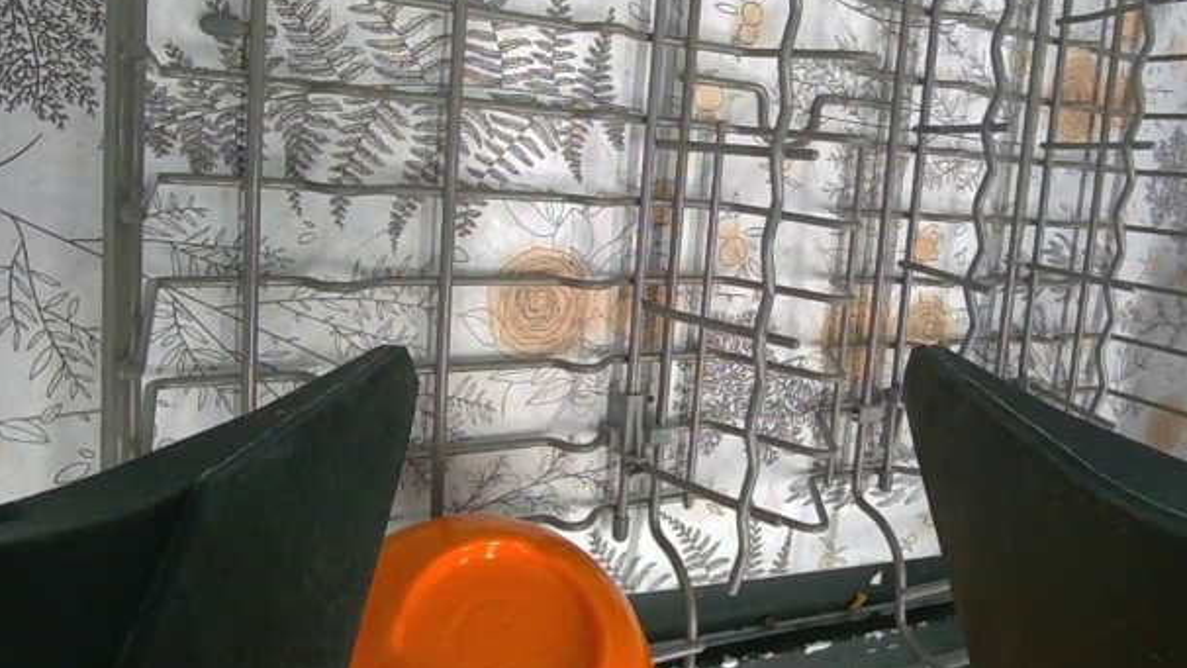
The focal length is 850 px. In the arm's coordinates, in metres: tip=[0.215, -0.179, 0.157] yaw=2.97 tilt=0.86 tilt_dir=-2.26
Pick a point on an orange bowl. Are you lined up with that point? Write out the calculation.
Orange bowl: at (502, 629)
Where the gripper would land if it went straight down: (449, 248)
Offset right in the image ≈ -0.012 m, after correcting for the viewing angle (in raw pixels, the point is right of the landing spot)
Offset up in the image ≈ -0.085 m
Image right, in the arm's axes = (cos(yaw), sin(yaw)) = (cos(2.97), sin(2.97)) = (-0.985, 0.171)
Image up, in the arm's axes = (-sin(yaw), cos(yaw)) = (-0.171, -0.985)
Move = offset right × image right + offset up × image up = -0.012 × (-0.985, 0.171) + (-0.085) × (-0.171, -0.985) = (0.026, 0.082) m
Goal = tip + move = (0.215, -0.179) + (0.026, 0.082) = (0.241, -0.097) m
Length of the move = √(0.026² + 0.082²) = 0.086 m
Lined up (within 0.02 m)? 0.086 ≥ 0.02, so no
